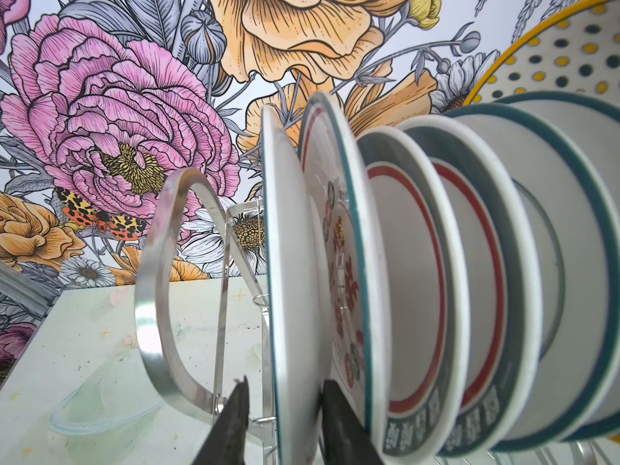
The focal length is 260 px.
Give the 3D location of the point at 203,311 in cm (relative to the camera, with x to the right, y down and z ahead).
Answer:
(-24.5, 17.1, 56.7)

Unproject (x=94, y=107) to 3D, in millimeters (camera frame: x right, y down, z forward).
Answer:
(-308, -166, 350)

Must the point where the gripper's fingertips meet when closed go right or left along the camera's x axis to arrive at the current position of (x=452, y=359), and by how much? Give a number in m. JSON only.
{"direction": "right", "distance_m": 0.060}

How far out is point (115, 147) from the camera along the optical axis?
15.38 inches

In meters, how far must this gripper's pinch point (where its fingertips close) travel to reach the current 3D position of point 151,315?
0.071

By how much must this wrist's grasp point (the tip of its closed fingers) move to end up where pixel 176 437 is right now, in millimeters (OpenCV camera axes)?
(-223, 278, 323)

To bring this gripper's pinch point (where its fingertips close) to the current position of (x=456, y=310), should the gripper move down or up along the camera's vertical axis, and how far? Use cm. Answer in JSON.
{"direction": "up", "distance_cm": 3.0}

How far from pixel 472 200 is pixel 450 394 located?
3.02 inches

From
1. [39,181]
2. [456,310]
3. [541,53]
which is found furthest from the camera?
[39,181]

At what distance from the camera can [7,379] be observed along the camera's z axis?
0.504 m

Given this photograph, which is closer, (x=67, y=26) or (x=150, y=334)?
(x=150, y=334)

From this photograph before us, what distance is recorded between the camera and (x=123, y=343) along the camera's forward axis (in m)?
0.535

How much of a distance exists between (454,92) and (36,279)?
3.220ft

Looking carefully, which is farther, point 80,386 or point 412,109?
point 80,386

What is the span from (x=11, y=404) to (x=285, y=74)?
80.4cm

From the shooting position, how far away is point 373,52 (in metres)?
0.337

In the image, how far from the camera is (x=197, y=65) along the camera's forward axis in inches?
12.96

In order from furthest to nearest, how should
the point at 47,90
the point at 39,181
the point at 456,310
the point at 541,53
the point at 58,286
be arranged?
the point at 58,286, the point at 39,181, the point at 47,90, the point at 541,53, the point at 456,310

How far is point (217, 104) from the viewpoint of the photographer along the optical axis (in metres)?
0.362

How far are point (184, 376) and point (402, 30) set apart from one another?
0.389 metres

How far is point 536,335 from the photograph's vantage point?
0.302ft

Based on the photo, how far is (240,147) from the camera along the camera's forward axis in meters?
0.406

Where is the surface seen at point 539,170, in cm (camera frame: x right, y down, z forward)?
(9.5, -2.4, 12.2)

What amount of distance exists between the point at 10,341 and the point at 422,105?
101.9 centimetres

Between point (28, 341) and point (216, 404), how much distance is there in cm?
84.7

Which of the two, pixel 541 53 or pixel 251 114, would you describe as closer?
pixel 541 53

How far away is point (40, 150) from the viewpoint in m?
0.384
